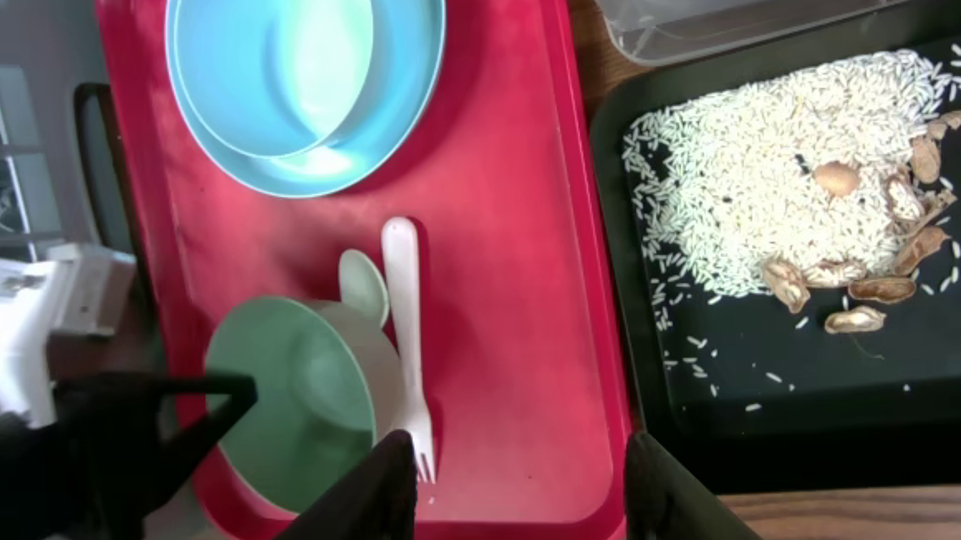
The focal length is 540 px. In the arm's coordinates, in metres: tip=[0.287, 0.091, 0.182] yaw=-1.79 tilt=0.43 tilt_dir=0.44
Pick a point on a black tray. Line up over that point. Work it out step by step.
Black tray: at (849, 433)
Spot straight below the gripper: (616, 303)
Error right in the image ≈ 0.108 m
Error up in the image ≈ -0.059 m
Image right, in the arm's axes = (cos(yaw), sin(yaw)) = (cos(-1.79), sin(-1.79)) = (-0.217, -0.976)
Image up, in the arm's axes = (-sin(yaw), cos(yaw)) = (0.976, -0.217)
Move = error right · image right + error up · image up = 0.108 · (-0.217, -0.976) + (-0.059) · (0.976, -0.217) = (-0.081, -0.093) m
Goal = tip + move = (0.287, 0.091) + (-0.081, -0.093) = (0.206, -0.002) m
Distance to move = √((-0.081)² + (-0.093)²) = 0.123 m
Lined up to begin with (within 0.02 m)? 0.123 ≥ 0.02, so no
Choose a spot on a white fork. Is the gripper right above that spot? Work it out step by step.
White fork: at (400, 229)
Spot straight below the gripper: (616, 303)
Error right in the image ≈ -0.124 m
Error up in the image ≈ 0.032 m
Image right, in the arm's axes = (cos(yaw), sin(yaw)) = (cos(-1.79), sin(-1.79)) = (-0.217, -0.976)
Image up, in the arm's axes = (-sin(yaw), cos(yaw)) = (0.976, -0.217)
Move = error right · image right + error up · image up = -0.124 · (-0.217, -0.976) + 0.032 · (0.976, -0.217) = (0.058, 0.114) m
Goal = tip + move = (0.287, 0.091) + (0.058, 0.114) = (0.345, 0.205) m
Distance to move = √(0.058² + 0.114²) = 0.128 m
Lined up (within 0.02 m)? 0.128 ≥ 0.02, so no
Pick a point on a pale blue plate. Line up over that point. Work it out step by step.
Pale blue plate: at (312, 174)
Spot straight below the gripper: (616, 303)
Error right in the image ≈ -0.180 m
Error up in the image ≈ 0.063 m
Image right, in the arm's axes = (cos(yaw), sin(yaw)) = (cos(-1.79), sin(-1.79)) = (-0.217, -0.976)
Image up, in the arm's axes = (-sin(yaw), cos(yaw)) = (0.976, -0.217)
Move = error right · image right + error up · image up = -0.180 · (-0.217, -0.976) + 0.063 · (0.976, -0.217) = (0.101, 0.162) m
Goal = tip + move = (0.287, 0.091) + (0.101, 0.162) = (0.388, 0.253) m
Distance to move = √(0.101² + 0.162²) = 0.191 m
Lined up to begin with (within 0.02 m)? 0.191 ≥ 0.02, so no
